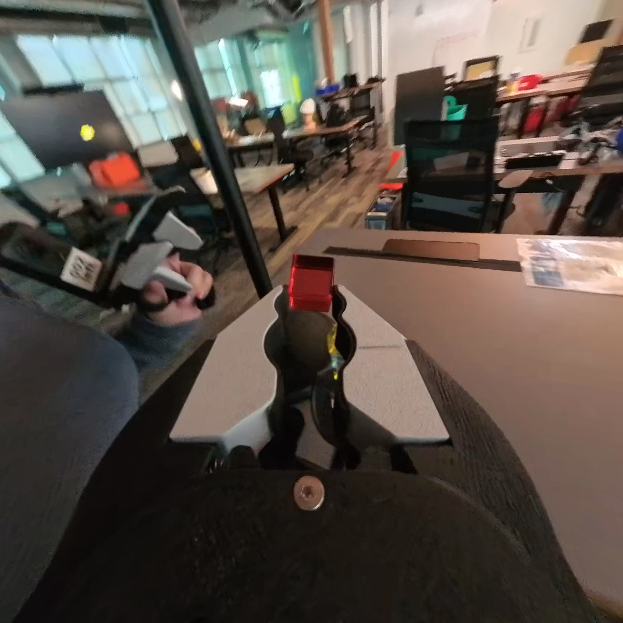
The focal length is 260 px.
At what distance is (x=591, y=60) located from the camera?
360.2cm

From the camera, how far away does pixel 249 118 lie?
451.8 cm

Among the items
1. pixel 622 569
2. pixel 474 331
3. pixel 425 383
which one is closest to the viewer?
pixel 425 383

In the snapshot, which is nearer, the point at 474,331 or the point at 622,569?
the point at 622,569

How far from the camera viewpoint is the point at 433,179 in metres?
1.41

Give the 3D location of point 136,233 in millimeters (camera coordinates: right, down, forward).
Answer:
(-172, -77, 256)

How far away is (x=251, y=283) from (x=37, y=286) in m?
2.87

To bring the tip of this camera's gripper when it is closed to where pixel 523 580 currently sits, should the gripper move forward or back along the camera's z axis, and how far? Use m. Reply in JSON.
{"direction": "back", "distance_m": 0.113}

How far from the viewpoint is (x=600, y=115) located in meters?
2.71

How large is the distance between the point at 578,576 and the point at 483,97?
126.23 inches

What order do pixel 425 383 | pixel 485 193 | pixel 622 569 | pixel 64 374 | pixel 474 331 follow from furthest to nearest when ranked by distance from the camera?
pixel 485 193 → pixel 474 331 → pixel 622 569 → pixel 64 374 → pixel 425 383

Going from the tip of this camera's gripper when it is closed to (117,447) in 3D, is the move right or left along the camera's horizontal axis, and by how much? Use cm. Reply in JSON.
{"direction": "left", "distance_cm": 4.6}

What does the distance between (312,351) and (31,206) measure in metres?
3.37

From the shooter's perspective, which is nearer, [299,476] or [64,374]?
[299,476]

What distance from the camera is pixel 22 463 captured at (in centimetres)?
16.3

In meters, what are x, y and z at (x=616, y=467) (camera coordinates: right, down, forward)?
(0.377, 0.192, 0.323)

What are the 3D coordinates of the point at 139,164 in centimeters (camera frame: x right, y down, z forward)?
(-259.6, -221.9, 395.0)

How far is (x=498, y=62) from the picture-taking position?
4.06m

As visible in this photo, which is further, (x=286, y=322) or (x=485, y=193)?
(x=485, y=193)

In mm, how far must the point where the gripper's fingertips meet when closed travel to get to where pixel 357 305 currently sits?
45

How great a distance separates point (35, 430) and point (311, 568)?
0.23 metres

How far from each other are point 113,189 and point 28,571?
13.879 feet

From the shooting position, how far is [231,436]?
6.4cm

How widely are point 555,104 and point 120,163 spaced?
18.608 ft

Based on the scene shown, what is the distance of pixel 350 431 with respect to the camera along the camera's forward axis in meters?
0.07

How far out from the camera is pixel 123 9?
4.36 m

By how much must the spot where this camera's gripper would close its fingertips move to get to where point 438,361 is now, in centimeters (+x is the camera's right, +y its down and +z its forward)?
(23.2, 10.4, 32.4)
